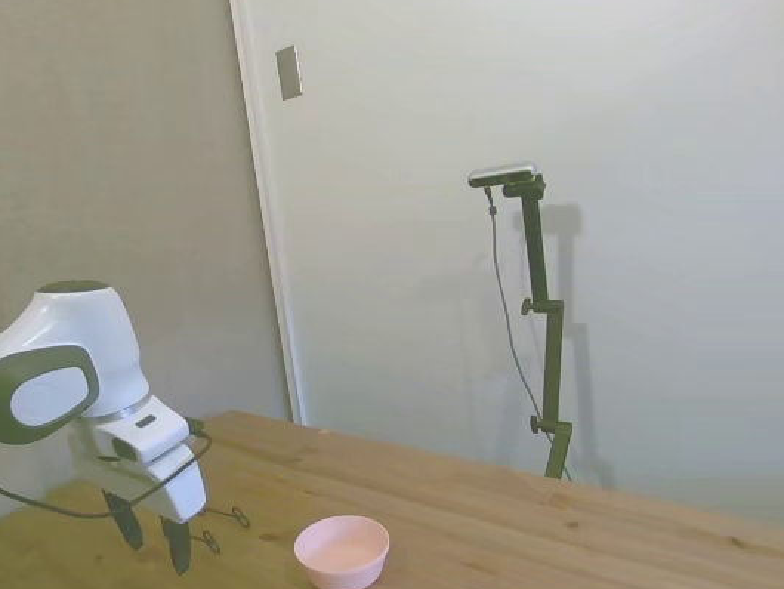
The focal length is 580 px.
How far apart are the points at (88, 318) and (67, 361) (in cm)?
5.0
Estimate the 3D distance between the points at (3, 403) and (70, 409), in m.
0.057
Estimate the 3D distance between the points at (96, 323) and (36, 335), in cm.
5.6
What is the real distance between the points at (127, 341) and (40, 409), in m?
0.111
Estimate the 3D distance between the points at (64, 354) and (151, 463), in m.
0.139
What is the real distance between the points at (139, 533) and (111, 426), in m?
0.206
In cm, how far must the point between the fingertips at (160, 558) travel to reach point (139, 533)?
4.5
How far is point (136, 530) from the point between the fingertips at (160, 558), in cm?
4.8
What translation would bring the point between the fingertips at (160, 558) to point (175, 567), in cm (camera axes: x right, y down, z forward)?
2.8, -0.4, -4.0
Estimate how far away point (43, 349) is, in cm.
52.5
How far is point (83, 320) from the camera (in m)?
0.557
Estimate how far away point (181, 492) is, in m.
0.595
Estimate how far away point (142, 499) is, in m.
0.637
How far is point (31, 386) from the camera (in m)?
0.509
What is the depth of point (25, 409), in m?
0.508
